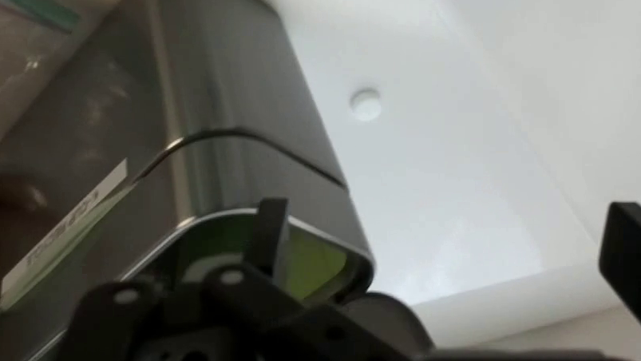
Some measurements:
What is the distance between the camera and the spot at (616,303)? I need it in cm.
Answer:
The spot at (616,303) sits about 103.2 centimetres away.
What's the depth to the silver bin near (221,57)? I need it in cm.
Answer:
I'd estimate 30.7 centimetres.
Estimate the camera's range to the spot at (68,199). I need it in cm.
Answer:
Roughly 31.6 centimetres.
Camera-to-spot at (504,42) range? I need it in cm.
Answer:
Roughly 50.6 centimetres from the viewpoint.
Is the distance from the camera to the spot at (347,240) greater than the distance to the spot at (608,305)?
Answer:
No.
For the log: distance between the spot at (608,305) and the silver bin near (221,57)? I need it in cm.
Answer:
97.8 centimetres or so.
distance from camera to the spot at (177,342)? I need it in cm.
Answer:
About 11.3 centimetres.
